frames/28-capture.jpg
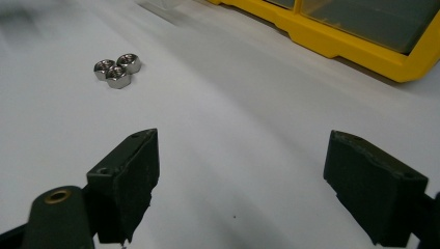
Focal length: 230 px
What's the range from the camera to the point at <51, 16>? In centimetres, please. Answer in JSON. {"value_cm": 36.0}
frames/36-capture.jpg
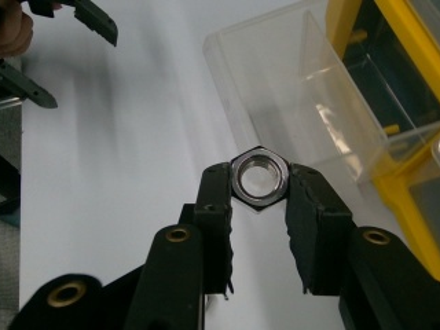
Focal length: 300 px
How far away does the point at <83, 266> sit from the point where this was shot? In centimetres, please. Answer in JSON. {"value_cm": 25.9}
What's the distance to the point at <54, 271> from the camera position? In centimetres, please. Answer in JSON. {"value_cm": 26.0}
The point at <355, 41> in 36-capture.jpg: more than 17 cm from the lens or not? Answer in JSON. {"value": true}
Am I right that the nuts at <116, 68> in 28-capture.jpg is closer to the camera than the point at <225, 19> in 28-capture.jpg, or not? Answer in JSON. {"value": true}
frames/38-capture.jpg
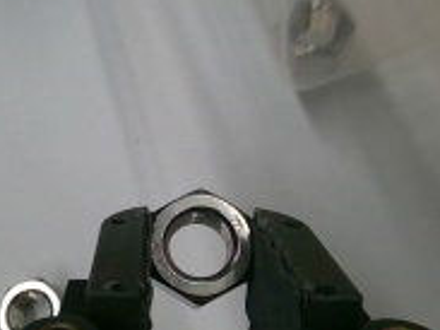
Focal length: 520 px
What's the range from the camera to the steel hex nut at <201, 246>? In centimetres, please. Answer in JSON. {"value_cm": 17.2}
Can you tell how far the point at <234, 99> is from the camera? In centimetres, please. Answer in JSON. {"value_cm": 19.7}
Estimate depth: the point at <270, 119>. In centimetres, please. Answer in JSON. {"value_cm": 19.3}
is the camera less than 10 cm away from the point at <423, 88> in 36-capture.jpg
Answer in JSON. {"value": false}
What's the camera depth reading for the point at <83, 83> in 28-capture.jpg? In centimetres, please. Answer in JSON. {"value_cm": 23.8}
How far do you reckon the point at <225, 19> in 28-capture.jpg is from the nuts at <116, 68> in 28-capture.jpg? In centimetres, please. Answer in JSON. {"value_cm": 16.1}
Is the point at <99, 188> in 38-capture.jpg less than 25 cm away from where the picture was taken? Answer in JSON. {"value": true}
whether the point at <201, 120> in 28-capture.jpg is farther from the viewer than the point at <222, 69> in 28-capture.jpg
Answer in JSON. {"value": false}
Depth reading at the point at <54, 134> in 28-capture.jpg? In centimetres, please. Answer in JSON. {"value_cm": 19.5}
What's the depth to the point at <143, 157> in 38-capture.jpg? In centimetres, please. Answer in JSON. {"value_cm": 18.8}
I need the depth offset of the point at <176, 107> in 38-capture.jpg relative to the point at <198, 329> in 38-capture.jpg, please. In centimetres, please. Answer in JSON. {"value_cm": 3.6}
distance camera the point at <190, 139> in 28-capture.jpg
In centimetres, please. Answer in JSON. {"value_cm": 17.9}
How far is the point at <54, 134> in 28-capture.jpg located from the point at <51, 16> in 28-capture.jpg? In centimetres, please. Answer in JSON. {"value_cm": 27.7}
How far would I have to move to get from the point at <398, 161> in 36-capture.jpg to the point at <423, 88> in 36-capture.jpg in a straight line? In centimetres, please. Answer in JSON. {"value_cm": 6.7}
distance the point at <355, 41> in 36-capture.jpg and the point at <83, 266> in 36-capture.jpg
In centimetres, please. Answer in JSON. {"value_cm": 30.2}
